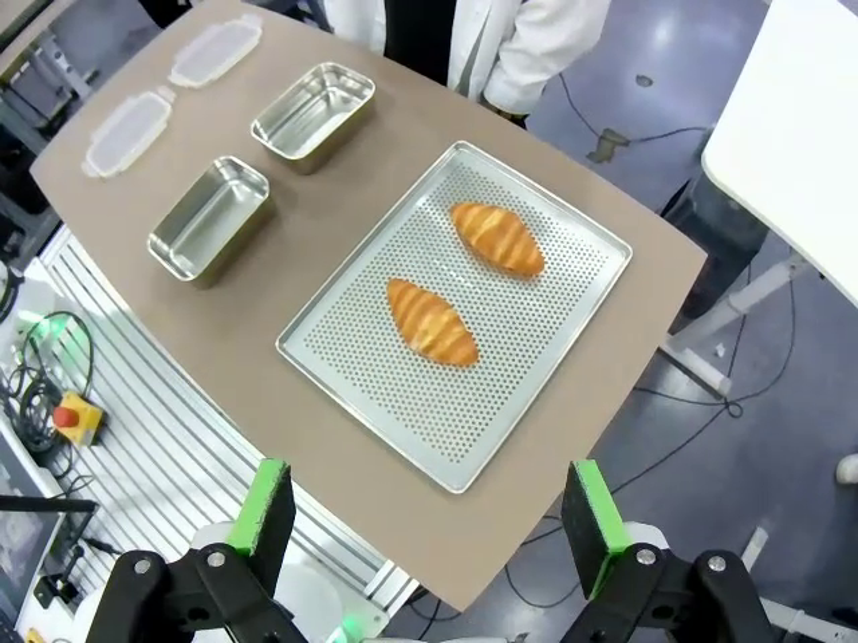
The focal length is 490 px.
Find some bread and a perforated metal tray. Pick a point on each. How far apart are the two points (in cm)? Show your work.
Bread: at (433, 331), depth ≈ 57.3 cm
Perforated metal tray: at (445, 415), depth ≈ 58.7 cm
Gap in the image plane ≈ 10.4 cm
Depth gap = 58.7 − 57.3 = 1.4 cm
Distance = √(gap in the image plane² + depth gap²) = √(10.4² + 1.4²) = 10.5 cm
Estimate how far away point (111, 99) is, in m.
0.795
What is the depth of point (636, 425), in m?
1.434
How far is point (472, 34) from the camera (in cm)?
68.0
